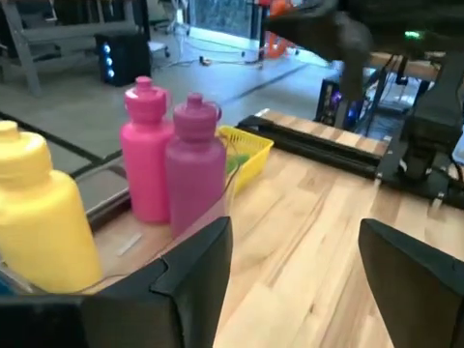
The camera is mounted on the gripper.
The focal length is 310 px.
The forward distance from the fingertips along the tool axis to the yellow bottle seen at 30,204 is 13.3 cm.
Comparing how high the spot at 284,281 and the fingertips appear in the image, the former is lower.
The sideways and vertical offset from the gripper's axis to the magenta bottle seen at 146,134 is 16.1 cm left and 2.5 cm down.
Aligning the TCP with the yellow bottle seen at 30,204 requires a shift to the left.
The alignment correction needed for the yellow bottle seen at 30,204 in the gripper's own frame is 20.8 cm left and 5.2 cm down.
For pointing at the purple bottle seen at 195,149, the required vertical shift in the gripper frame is down.
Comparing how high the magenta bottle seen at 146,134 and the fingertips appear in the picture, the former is higher.
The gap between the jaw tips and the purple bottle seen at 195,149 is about 26.5 cm.
